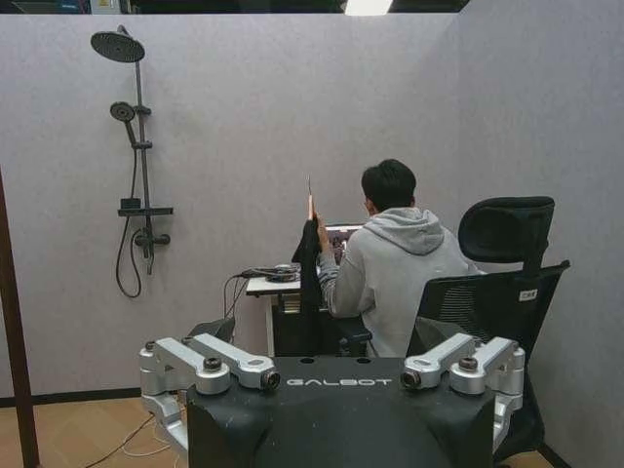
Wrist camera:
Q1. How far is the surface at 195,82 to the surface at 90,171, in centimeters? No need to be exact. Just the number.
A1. 79

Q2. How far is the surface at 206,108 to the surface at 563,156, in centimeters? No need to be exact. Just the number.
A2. 179

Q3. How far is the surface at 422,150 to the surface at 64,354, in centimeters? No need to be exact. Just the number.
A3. 248

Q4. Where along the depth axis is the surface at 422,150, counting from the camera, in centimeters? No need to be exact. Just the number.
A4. 232

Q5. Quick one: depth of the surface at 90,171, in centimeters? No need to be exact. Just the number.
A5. 219

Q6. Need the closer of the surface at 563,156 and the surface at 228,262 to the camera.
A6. surface at 563,156

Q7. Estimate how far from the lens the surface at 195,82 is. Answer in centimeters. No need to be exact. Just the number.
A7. 218

